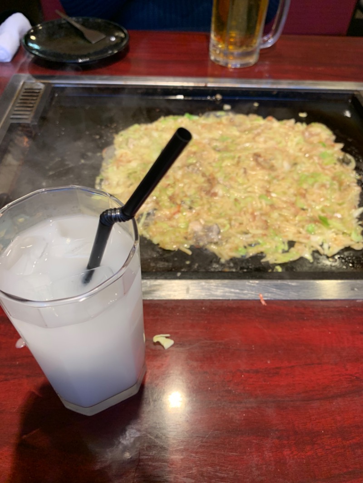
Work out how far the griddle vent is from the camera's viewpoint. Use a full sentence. In camera coordinates, the griddle vent has a depth of 79.7 centimeters.
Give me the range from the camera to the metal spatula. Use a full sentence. The depth of the metal spatula is 88.9 centimeters.
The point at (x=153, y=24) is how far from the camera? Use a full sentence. The point at (x=153, y=24) appears at a camera distance of 105.2 centimeters.
